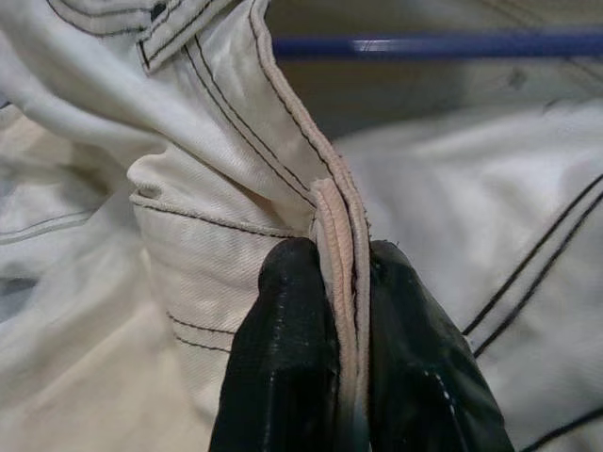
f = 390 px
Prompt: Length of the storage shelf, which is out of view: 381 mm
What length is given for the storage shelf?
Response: The storage shelf's length is given as 381 mm.

Prompt: How far away from the viewer does the point at x=157, y=42 sit? In cm, please. Just the number.
Response: 11.8

Prompt: The point at x=259, y=15 from the spot located at x=338, y=235, distance? In cm, please. Just the number.
Response: 6.4

Prompt: Say whether the spot located at x=338, y=235 is located less than 3 cm from the camera that shot this.
Response: no

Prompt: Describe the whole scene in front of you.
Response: Two dark gripper fingers are pinching the edge of a pale, cream-coloured fabric item with dark stitching. More pale fabric lies around and behind it, some of it with dark lines of stitching. A blue rod runs across the upper part of the background.

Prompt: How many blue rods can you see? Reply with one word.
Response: One

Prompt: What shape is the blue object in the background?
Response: It is long, straight and thin, like a rod.

